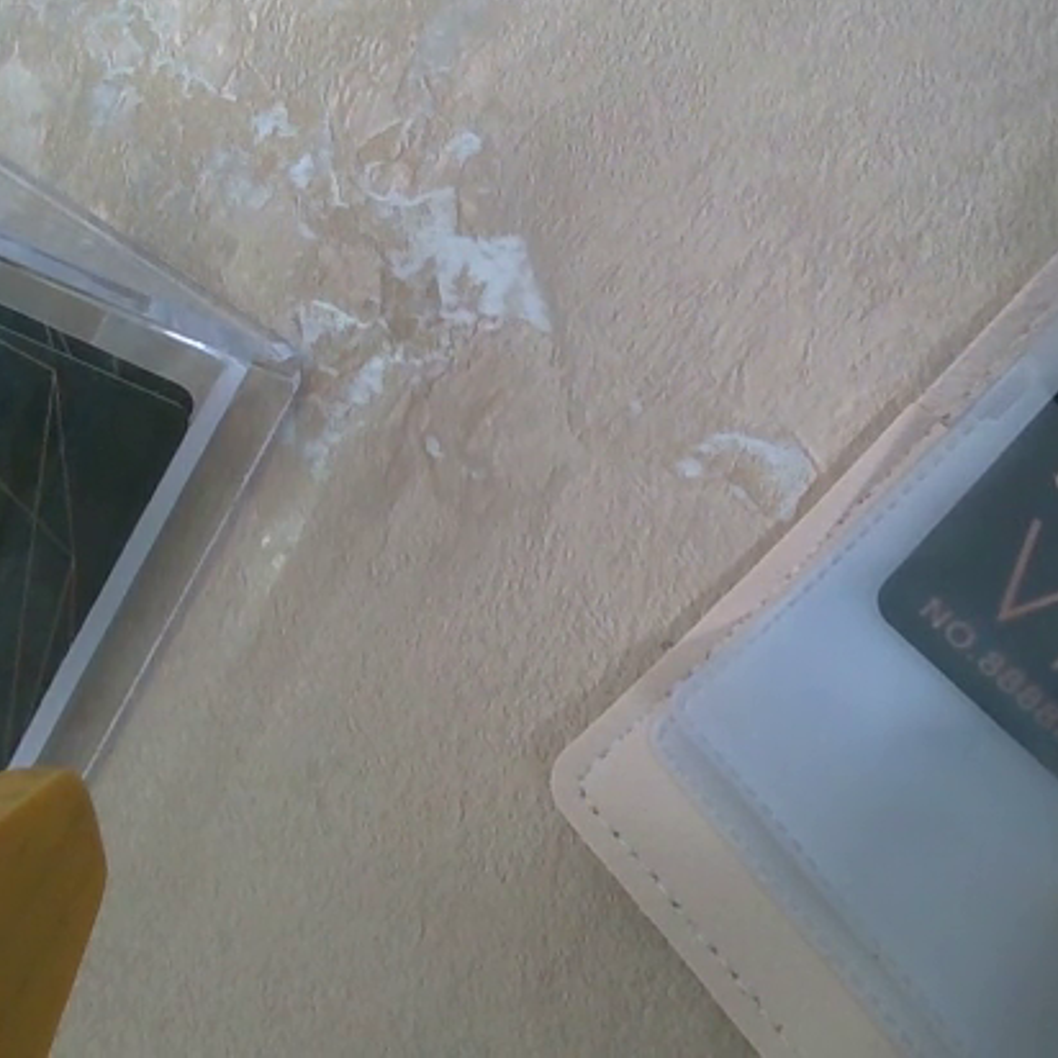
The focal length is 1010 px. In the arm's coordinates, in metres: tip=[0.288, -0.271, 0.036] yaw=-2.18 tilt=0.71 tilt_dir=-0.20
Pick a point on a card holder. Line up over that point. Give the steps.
Card holder: at (841, 841)
Spot straight below the gripper: (642, 771)
Offset right in the picture ≈ 0.022 m
Offset up in the picture ≈ -0.007 m
Picture right, in the arm's axes = (cos(yaw), sin(yaw)) = (cos(-2.18), sin(-2.18)) = (-0.572, -0.820)
Picture up, in the arm's axes = (-sin(yaw), cos(yaw)) = (0.820, -0.572)
Move = offset right * picture right + offset up * picture up = 0.022 * (-0.572, -0.820) + (-0.007) * (0.820, -0.572) = (-0.018, -0.014) m
Target = tip + move = (0.288, -0.271) + (-0.018, -0.014) = (0.270, -0.285) m
Distance to move = sqrt((-0.018)^2 + (-0.014)^2) = 0.023 m
Lined up before moving (within 0.02 m)? 0.023 >= 0.02, so no
